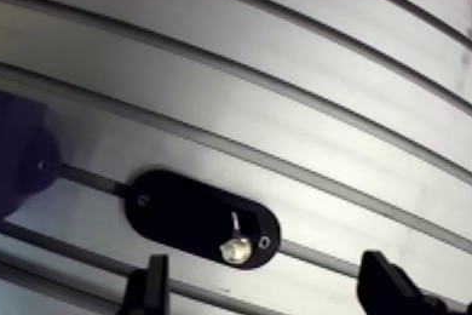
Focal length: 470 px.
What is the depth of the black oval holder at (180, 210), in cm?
30.2
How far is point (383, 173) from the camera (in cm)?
30.7
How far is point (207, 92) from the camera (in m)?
0.292
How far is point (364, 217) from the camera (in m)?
0.311
